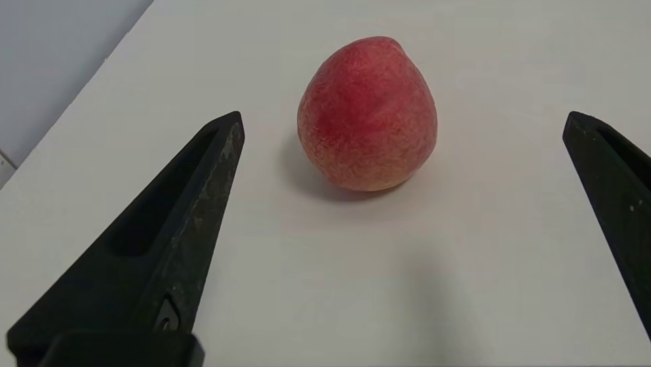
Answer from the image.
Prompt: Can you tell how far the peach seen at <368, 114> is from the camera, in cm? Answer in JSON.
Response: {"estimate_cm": 20.0}

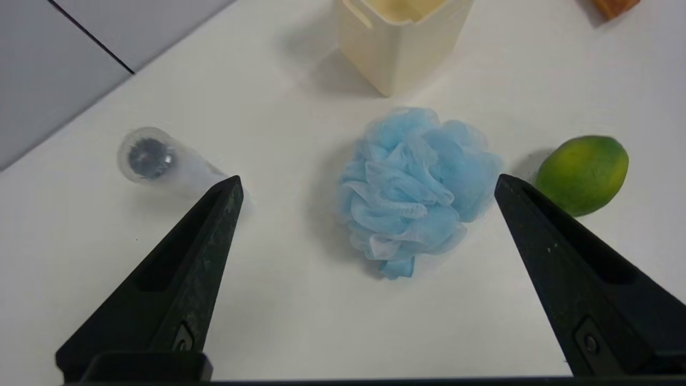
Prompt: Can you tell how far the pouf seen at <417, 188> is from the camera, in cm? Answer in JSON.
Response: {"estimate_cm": 25.8}

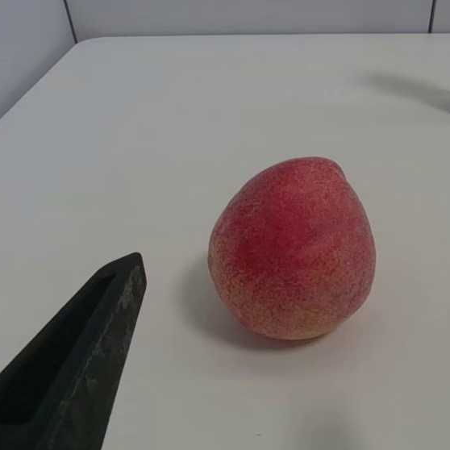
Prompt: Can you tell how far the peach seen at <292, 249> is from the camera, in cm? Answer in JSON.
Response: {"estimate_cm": 19.7}

